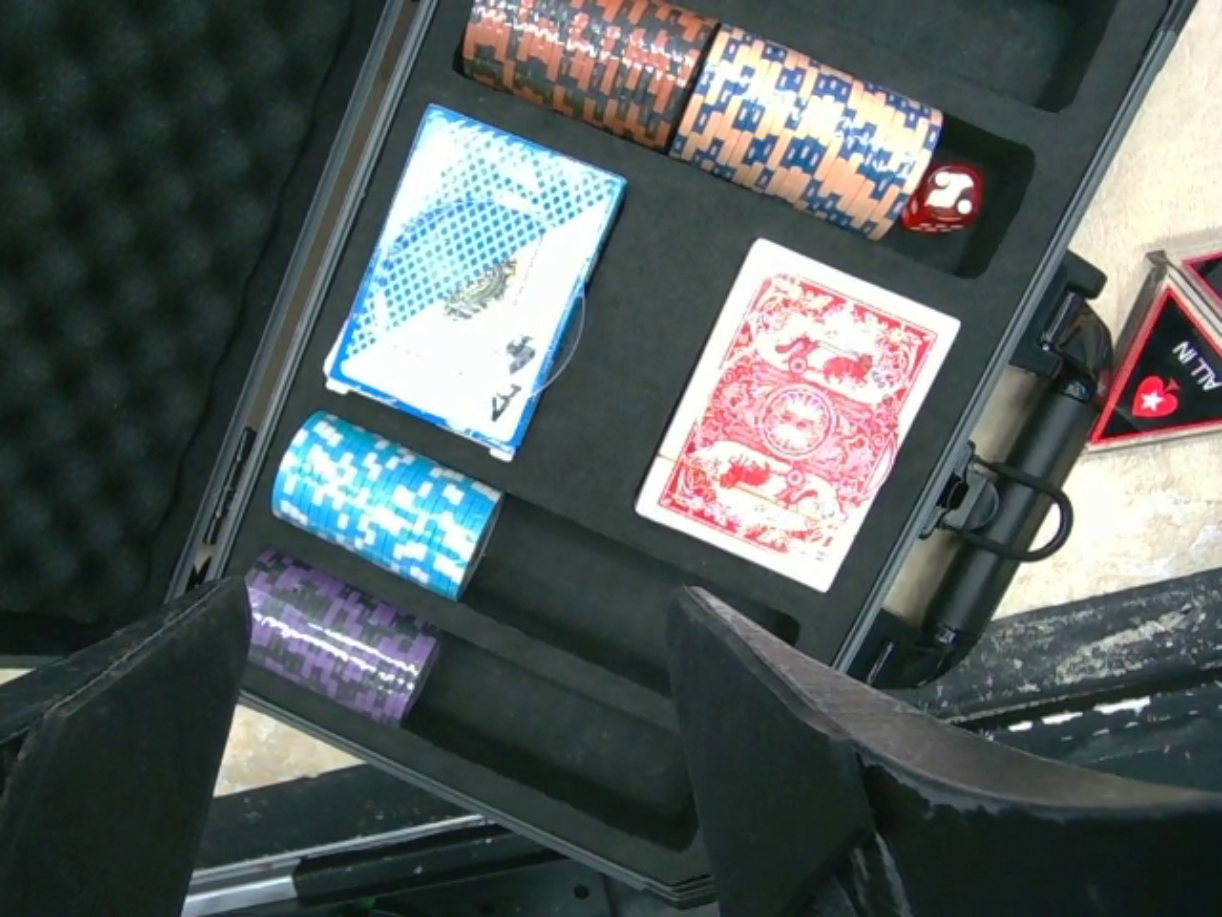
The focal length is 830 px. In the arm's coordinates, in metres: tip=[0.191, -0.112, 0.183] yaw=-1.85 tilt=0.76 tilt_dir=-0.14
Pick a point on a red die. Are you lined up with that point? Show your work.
Red die: pixel (944, 205)
Going straight down, the gripper lands at: (522, 503)
Error right in the picture ≈ 0.127 m
Error up in the picture ≈ 0.095 m
Picture right, in the arm's axes = (cos(yaw), sin(yaw)) = (cos(-1.85), sin(-1.85)) = (-0.276, -0.961)
Picture up, in the arm's axes = (-sin(yaw), cos(yaw)) = (0.961, -0.276)
Move = error right * picture right + error up * picture up = 0.127 * (-0.276, -0.961) + 0.095 * (0.961, -0.276) = (0.056, -0.148) m
New position = tip + move = (0.191, -0.112) + (0.056, -0.148) = (0.247, -0.260) m
Length of the move = sqrt(0.056^2 + (-0.148)^2) = 0.158 m
Lined up (within 0.02 m)? 0.158 >= 0.02, so no
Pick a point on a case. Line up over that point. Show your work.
Case: pixel (33, 201)
Going straight down, the gripper lands at: (522, 503)
Error right in the picture ≈ -0.137 m
Error up in the picture ≈ 0.090 m
Picture right, in the arm's axes = (cos(yaw), sin(yaw)) = (cos(-1.85), sin(-1.85)) = (-0.276, -0.961)
Picture up, in the arm's axes = (-sin(yaw), cos(yaw)) = (0.961, -0.276)
Move = error right * picture right + error up * picture up = -0.137 * (-0.276, -0.961) + 0.090 * (0.961, -0.276) = (0.124, 0.107) m
New position = tip + move = (0.191, -0.112) + (0.124, 0.107) = (0.315, -0.005) m
Length of the move = sqrt(0.124^2 + 0.107^2) = 0.164 m
Already lined up (within 0.02 m)? 0.164 >= 0.02, so no
